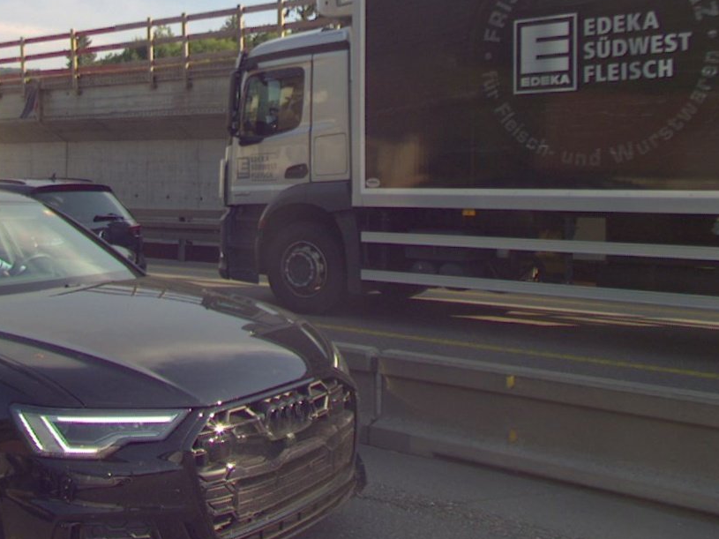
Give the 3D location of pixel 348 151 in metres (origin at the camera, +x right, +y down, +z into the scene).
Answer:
(-0.12, -1.19, 9.25)

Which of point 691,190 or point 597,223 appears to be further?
point 597,223

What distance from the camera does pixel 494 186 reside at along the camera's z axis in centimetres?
837

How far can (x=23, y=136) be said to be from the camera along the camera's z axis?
23.8 meters

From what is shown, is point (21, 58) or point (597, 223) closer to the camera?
point (597, 223)

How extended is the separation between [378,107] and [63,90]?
15.5 m

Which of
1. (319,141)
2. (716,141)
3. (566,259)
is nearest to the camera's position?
(716,141)

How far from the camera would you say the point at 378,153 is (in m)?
9.01

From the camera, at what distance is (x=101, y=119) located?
70.2 feet

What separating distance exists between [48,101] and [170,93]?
4475 mm

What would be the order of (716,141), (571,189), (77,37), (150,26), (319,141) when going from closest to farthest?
(716,141)
(571,189)
(319,141)
(150,26)
(77,37)

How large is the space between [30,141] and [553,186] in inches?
776

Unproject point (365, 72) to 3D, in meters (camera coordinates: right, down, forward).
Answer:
(0.05, -1.92, 8.92)

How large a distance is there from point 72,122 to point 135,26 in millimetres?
3320

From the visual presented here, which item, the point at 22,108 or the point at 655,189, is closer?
the point at 655,189

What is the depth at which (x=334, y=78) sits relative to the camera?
9.31 m

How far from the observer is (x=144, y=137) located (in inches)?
858

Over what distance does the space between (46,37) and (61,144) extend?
128 inches

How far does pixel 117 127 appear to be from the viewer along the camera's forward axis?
21473 mm

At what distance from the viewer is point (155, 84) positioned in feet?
66.6

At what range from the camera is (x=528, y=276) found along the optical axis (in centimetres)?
1023

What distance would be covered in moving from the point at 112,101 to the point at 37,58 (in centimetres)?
306

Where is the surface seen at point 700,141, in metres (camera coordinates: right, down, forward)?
(2.62, -1.00, 7.54)
